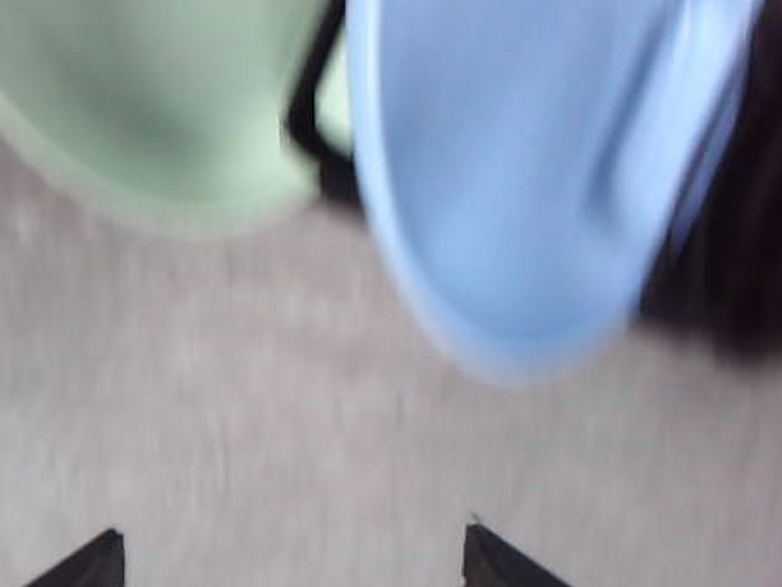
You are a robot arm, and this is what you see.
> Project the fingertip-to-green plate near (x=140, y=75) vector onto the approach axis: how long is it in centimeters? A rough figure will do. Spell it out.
twenty-one centimetres
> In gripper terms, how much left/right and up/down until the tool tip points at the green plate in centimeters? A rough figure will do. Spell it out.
six centimetres left, then seven centimetres up
